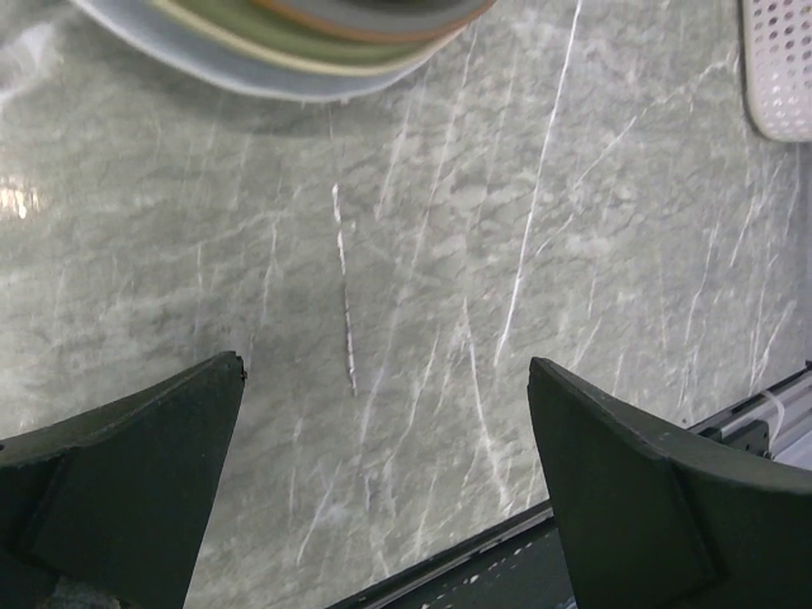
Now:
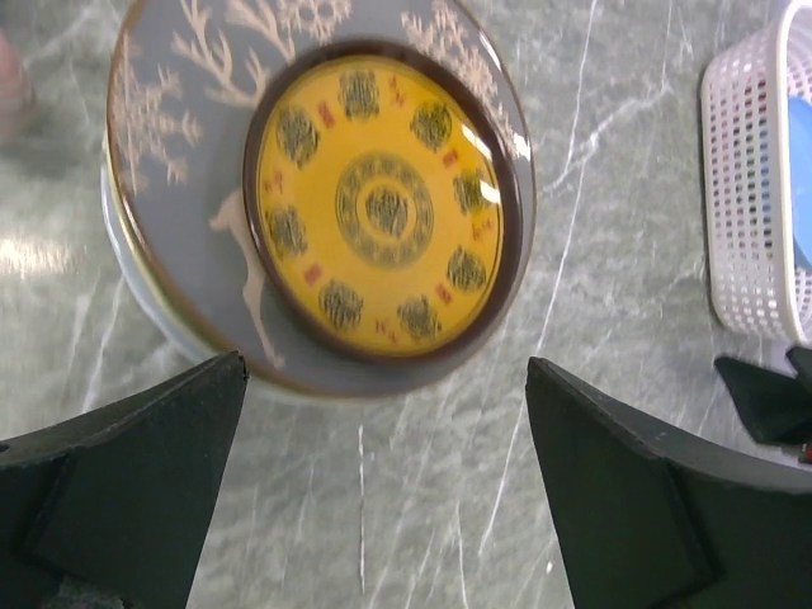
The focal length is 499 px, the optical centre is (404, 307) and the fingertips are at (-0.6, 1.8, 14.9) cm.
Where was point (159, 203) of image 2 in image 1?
out of view
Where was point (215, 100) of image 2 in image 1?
out of view
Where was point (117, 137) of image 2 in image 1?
out of view
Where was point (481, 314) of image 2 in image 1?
out of view
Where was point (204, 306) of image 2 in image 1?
out of view
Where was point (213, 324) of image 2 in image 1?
out of view
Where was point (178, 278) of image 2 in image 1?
out of view
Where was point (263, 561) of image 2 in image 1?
[220, 342]
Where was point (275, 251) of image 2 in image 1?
out of view
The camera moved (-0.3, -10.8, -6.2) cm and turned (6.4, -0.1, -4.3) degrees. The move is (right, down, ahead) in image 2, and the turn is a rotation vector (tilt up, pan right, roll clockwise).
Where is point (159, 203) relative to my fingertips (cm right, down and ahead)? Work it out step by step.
In image 1: out of view, so can't triangulate
Depth by eye ~ 17.6 cm
Right of the camera = (x - centre x) * depth / focal length = (159 - 404) * 17.6 / 499 = -8.6 cm
Down from the camera = (y - centre y) * depth / focal length = (203 - 307) * 17.6 / 499 = -3.7 cm
Offset = (right, down, depth) - fingertips = (-8.6, -3.7, 17.6) - (-0.6, 1.8, 14.9) = (-8.0, -5.5, 2.7) cm
Between the fingers? no
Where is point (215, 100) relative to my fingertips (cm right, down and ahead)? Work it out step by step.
In image 1: out of view, so can't triangulate
Depth by eye ~ 19.4 cm
Right of the camera = (x - centre x) * depth / focal length = (215 - 404) * 19.4 / 499 = -7.3 cm
Down from the camera = (y - centre y) * depth / focal length = (100 - 307) * 19.4 / 499 = -8.0 cm
Offset = (right, down, depth) - fingertips = (-7.3, -8.0, 19.4) - (-0.6, 1.8, 14.9) = (-6.7, -9.8, 4.5) cm
Between the fingers? no
